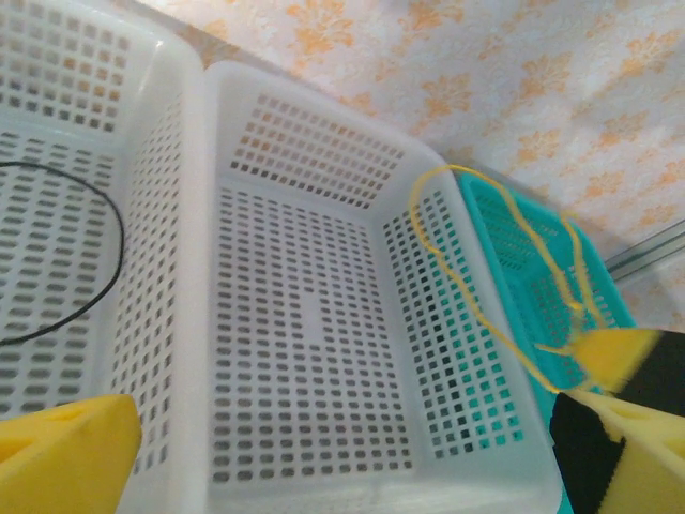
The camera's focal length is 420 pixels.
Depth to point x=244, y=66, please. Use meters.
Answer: Approx. 0.343 m
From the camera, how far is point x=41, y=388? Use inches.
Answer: Approx. 9.4 in
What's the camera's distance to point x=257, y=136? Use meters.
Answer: Approx. 0.388 m
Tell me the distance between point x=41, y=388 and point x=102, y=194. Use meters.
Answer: Approx. 0.138 m
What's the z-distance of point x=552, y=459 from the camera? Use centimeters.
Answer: Approx. 29.4 cm
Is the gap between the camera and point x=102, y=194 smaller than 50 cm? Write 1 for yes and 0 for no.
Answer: 1
